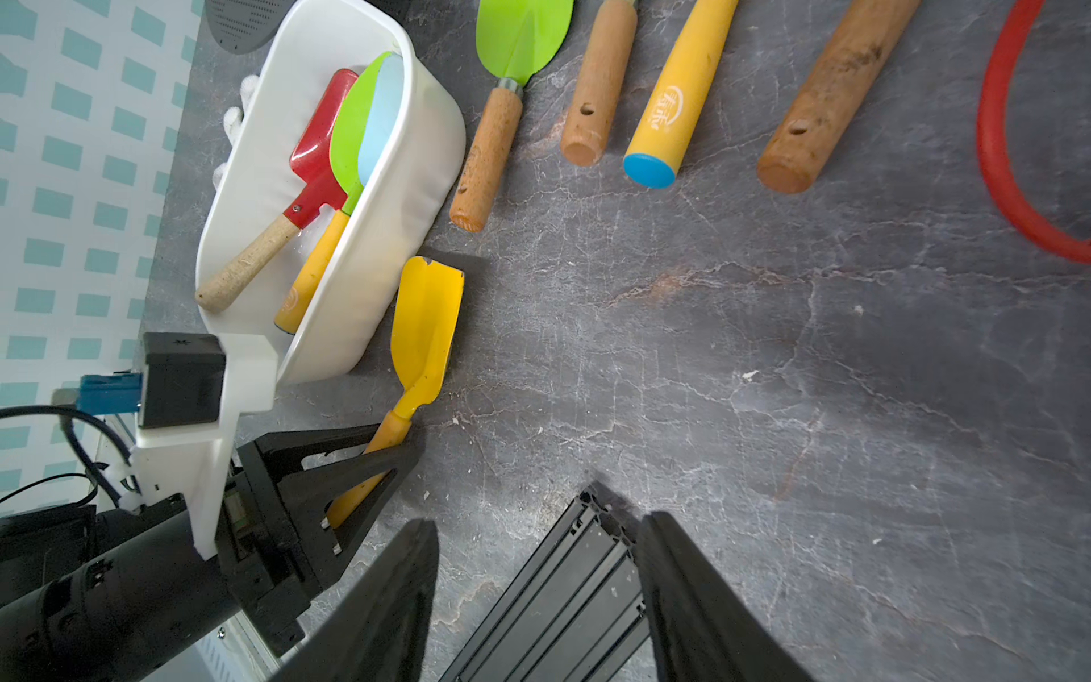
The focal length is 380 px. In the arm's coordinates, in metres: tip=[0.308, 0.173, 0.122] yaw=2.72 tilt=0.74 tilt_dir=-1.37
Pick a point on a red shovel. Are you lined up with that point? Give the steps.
Red shovel: at (321, 146)
Spot straight below the gripper: (644, 461)
Gap right in the image ~ -0.244 m
Gap up in the image ~ 0.209 m
Image right, in the arm's axes = (cos(yaw), sin(yaw)) = (cos(2.72), sin(2.72)) = (-0.912, 0.409)
Image up, in the arm's axes = (-sin(yaw), cos(yaw)) = (-0.409, -0.912)
Move = gap right * image right + gap up * image up = -0.244 * (-0.912, 0.409) + 0.209 * (-0.409, -0.912) = (0.137, -0.290) m
Target = tip + move = (0.308, 0.173) + (0.137, -0.290) = (0.445, -0.117) m
Length of the move = sqrt(0.137**2 + (-0.290)**2) = 0.321 m
Lined up (within 0.02 m)? 0.321 >= 0.02, so no
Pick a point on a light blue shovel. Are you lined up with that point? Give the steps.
Light blue shovel: at (384, 112)
Spot straight below the gripper: (644, 461)
Gap right in the image ~ -0.168 m
Gap up in the image ~ 0.211 m
Image right, in the arm's axes = (cos(yaw), sin(yaw)) = (cos(2.72), sin(2.72)) = (-0.912, 0.409)
Image up, in the arm's axes = (-sin(yaw), cos(yaw)) = (-0.409, -0.912)
Move = gap right * image right + gap up * image up = -0.168 * (-0.912, 0.409) + 0.211 * (-0.409, -0.912) = (0.067, -0.261) m
Target = tip + move = (0.308, 0.173) + (0.067, -0.261) = (0.375, -0.088) m
Length of the move = sqrt(0.067**2 + (-0.261)**2) = 0.269 m
Lined up (within 0.02 m)? 0.269 >= 0.02, so no
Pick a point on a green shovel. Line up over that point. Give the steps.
Green shovel: at (355, 137)
Spot straight below the gripper: (644, 461)
Gap right in the image ~ -0.204 m
Gap up in the image ~ 0.206 m
Image right, in the arm's axes = (cos(yaw), sin(yaw)) = (cos(2.72), sin(2.72)) = (-0.912, 0.409)
Image up, in the arm's axes = (-sin(yaw), cos(yaw)) = (-0.409, -0.912)
Move = gap right * image right + gap up * image up = -0.204 * (-0.912, 0.409) + 0.206 * (-0.409, -0.912) = (0.102, -0.271) m
Target = tip + move = (0.308, 0.173) + (0.102, -0.271) = (0.410, -0.098) m
Length of the move = sqrt(0.102**2 + (-0.271)**2) = 0.290 m
Lined up before moving (within 0.02 m)? 0.290 >= 0.02, so no
